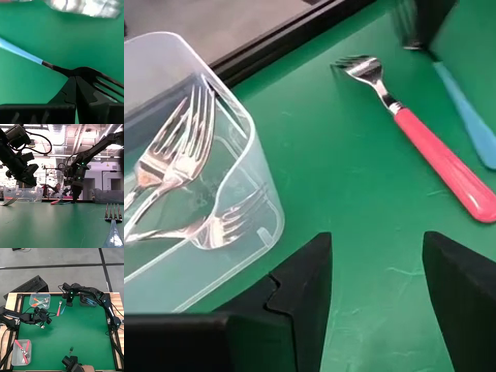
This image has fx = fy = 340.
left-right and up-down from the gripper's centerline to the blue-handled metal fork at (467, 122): 76mm to the right; 19mm up.
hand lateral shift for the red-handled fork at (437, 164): 47mm to the right.
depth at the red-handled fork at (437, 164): 212mm.
